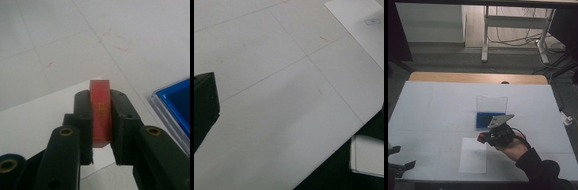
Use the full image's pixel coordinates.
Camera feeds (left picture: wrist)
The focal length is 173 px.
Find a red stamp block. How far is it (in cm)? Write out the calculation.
Position in the image: (100, 113)
Endpoints: (99, 79), (102, 147)
Apparent size = √((102 - 99)² + (147 - 79)²) = 68 px
True size ≈ 3.9 cm
Depth = focal length × true size / apparent size = 173 × 3.9 / 68 = 9.9 cm
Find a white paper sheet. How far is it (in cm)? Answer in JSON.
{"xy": [31, 119], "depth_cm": 19.7}
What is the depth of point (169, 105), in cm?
17.6
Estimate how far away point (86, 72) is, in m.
0.22
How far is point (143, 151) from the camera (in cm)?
6.4
